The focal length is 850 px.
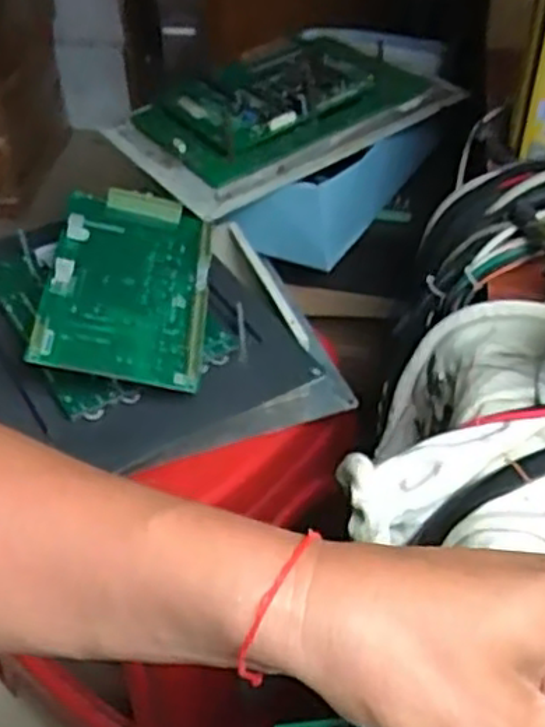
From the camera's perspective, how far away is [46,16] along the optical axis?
174.6 centimetres

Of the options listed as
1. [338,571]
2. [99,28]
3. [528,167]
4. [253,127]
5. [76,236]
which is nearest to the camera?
[338,571]

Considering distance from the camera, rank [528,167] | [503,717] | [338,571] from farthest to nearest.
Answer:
[528,167] > [338,571] > [503,717]

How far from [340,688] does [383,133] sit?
24.70 inches

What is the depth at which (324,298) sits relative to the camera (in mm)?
888

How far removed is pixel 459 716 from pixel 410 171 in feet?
2.248

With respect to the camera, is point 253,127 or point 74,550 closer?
point 74,550

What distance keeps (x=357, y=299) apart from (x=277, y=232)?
12.7cm

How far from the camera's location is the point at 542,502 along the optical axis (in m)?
0.383

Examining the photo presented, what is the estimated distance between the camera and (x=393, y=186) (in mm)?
850

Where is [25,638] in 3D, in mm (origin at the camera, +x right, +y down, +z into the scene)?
(-84, 94, 293)

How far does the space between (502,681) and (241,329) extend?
45.3 cm

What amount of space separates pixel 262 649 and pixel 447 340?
0.909ft

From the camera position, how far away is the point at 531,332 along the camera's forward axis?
463 millimetres

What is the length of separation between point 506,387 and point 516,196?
180mm

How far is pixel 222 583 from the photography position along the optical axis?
0.267m

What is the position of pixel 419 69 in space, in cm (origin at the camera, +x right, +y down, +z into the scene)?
(15.4, -30.6, 89.1)

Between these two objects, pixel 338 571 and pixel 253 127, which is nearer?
pixel 338 571

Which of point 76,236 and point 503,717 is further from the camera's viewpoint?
point 76,236

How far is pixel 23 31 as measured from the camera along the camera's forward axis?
1605 millimetres

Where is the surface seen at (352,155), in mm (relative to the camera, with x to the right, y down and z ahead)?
(73, -188, 774)

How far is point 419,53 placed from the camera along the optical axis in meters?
0.924

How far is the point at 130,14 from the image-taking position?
5.559 ft
